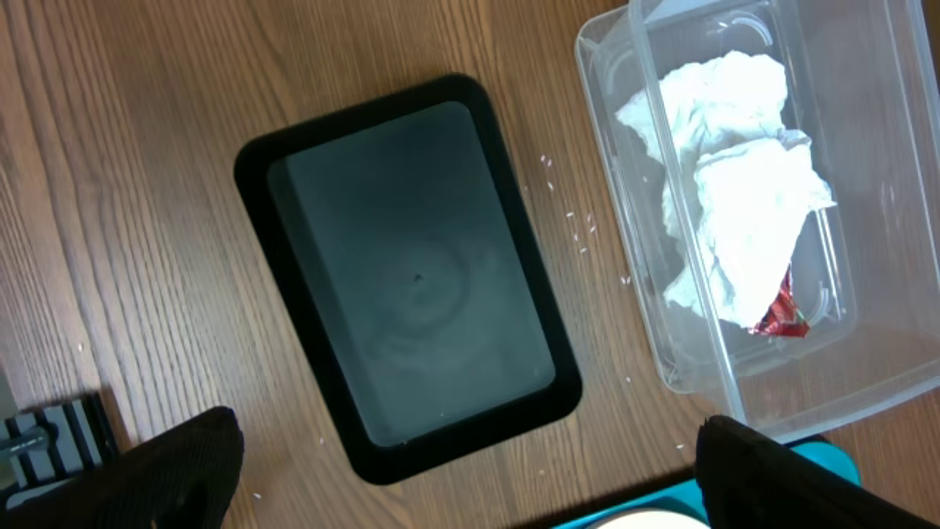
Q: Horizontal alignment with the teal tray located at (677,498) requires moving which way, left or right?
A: right
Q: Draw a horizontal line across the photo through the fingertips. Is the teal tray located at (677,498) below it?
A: Yes
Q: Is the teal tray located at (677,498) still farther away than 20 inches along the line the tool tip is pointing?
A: No
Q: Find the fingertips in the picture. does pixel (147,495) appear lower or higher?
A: Lower
